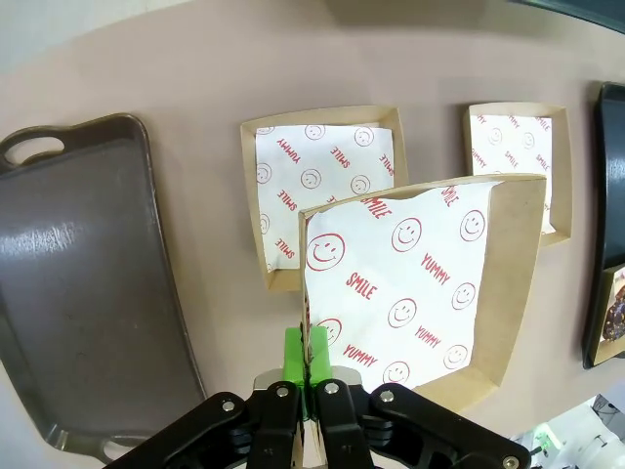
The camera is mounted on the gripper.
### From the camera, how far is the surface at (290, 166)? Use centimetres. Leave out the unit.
30.7

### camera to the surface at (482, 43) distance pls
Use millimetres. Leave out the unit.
292

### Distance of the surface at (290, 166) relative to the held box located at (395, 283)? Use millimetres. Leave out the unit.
186

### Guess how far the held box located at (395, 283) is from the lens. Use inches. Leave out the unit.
5.9

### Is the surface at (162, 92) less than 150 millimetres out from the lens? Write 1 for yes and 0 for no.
0

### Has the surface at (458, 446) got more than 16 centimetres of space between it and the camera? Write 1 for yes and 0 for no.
0

